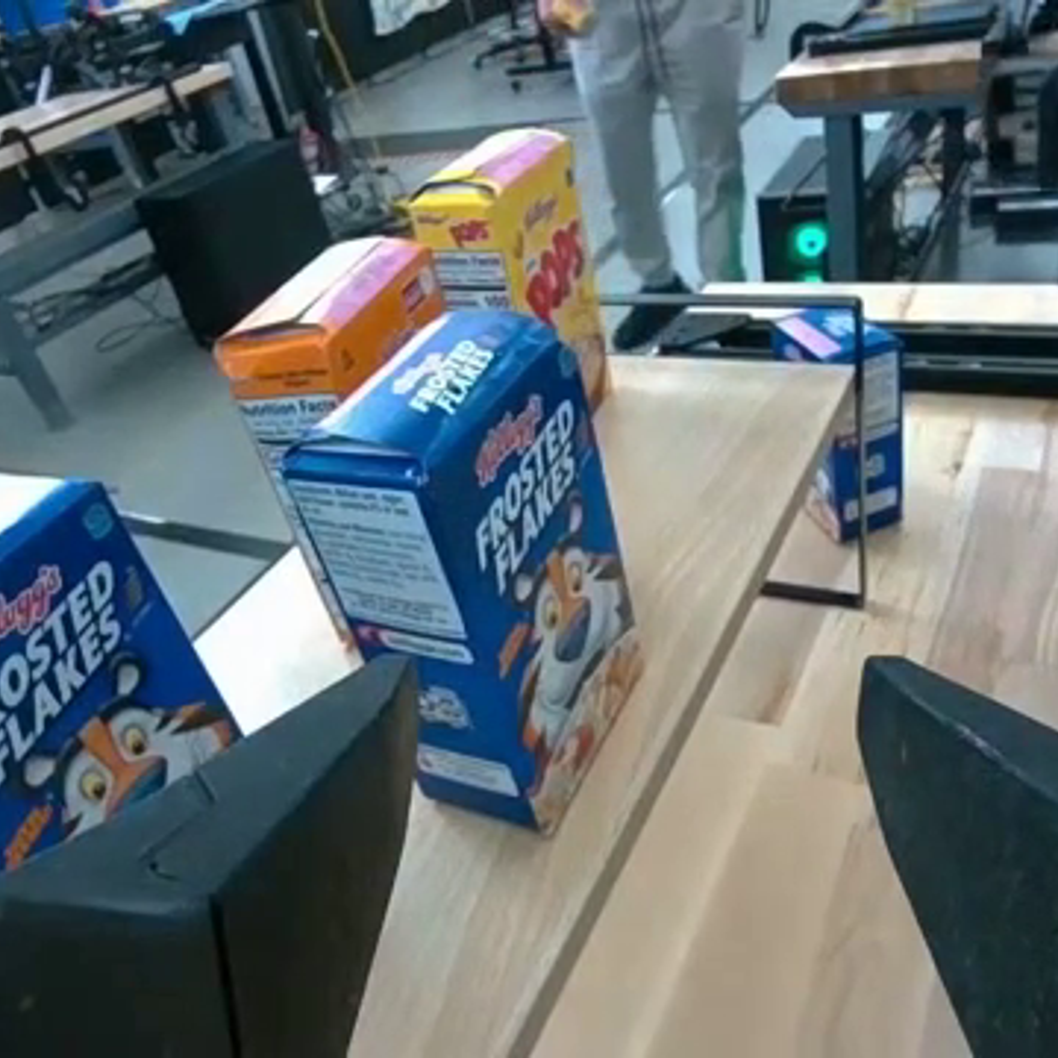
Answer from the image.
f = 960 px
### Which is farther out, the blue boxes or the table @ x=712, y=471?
the table

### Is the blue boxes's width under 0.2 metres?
Yes.

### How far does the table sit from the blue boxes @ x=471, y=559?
Looks like 0.20 metres.

